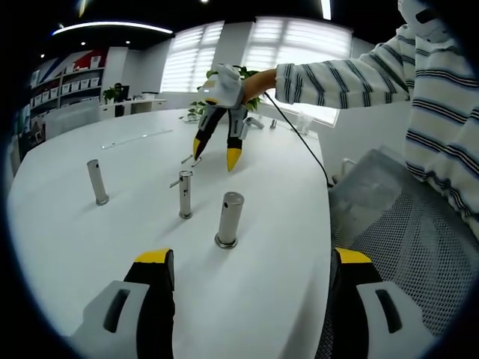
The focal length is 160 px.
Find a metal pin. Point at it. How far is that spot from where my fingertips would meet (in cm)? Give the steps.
Where the fingertips would meet: at (254, 256), depth ≈ 11.6 cm
Metal pin: at (225, 238), depth ≈ 16.4 cm
Forward = object depth − fingertip depth = 16.4 − 11.6 = 4.8 cm
Right of the fingertips ≈ -3.0 cm
Down from the fingertips ≈ 0.3 cm
Total distance = √(forward² + right² + down²) = √(4.8² + (-3.0)² + 0.3²) = 5.7 cm
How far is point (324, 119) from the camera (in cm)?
201.9
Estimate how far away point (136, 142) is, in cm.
37.5
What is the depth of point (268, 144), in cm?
61.1
